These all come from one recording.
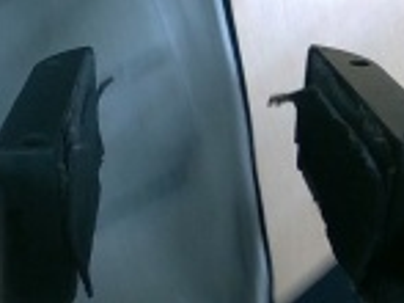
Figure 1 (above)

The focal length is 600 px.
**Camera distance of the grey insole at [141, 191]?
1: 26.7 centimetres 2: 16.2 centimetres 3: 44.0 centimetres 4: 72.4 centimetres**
2

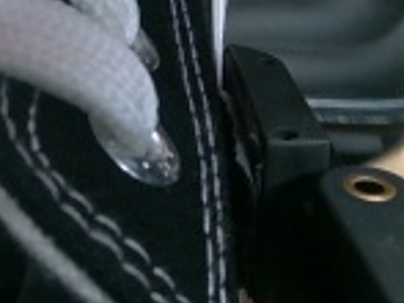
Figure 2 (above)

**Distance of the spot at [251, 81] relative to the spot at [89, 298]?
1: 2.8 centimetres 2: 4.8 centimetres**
2

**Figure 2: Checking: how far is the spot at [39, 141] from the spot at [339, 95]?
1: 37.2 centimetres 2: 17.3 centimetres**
2

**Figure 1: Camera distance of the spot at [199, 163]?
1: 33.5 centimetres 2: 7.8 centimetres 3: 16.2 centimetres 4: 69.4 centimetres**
3

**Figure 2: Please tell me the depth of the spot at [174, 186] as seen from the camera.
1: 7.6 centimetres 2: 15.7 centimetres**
1

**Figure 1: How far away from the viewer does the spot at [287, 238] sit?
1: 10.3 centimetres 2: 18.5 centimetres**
2

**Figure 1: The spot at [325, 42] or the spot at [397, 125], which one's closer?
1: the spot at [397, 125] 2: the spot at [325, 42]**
1

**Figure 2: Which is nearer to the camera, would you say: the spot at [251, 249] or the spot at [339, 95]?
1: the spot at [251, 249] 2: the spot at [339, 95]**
1

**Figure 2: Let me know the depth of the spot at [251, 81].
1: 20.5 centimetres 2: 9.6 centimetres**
2

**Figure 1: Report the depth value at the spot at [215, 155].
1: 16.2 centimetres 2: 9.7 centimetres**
1

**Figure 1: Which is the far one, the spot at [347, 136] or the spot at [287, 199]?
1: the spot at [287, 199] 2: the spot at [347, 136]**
1

